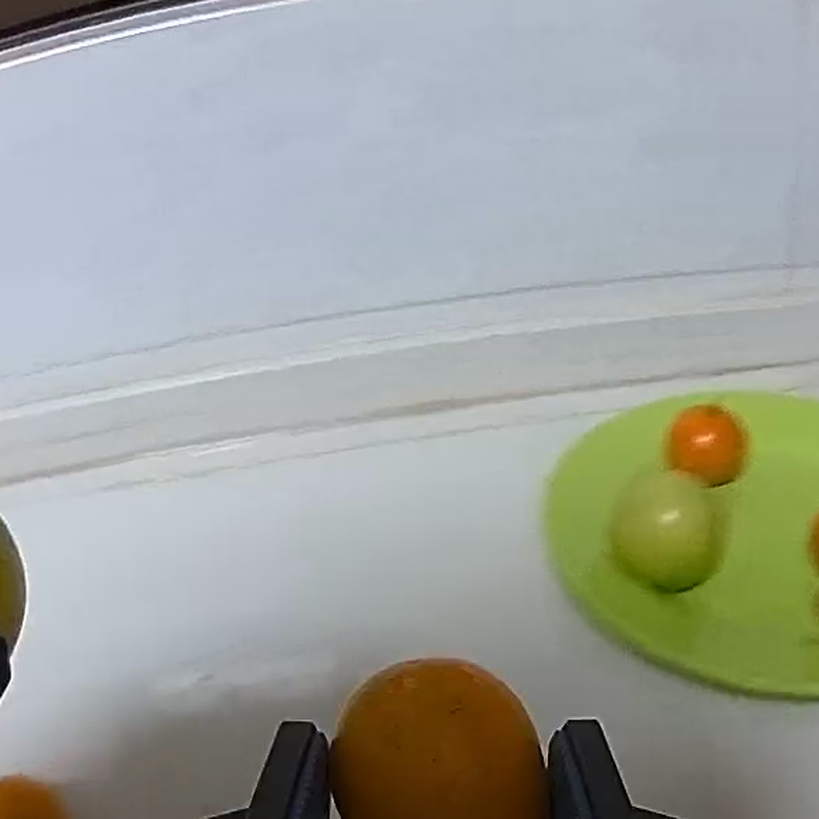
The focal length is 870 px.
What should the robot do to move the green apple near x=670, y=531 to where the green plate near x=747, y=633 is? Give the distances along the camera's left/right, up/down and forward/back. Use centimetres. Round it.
right by 3 centimeters, down by 4 centimeters, back by 1 centimeter
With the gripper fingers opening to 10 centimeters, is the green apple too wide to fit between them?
no
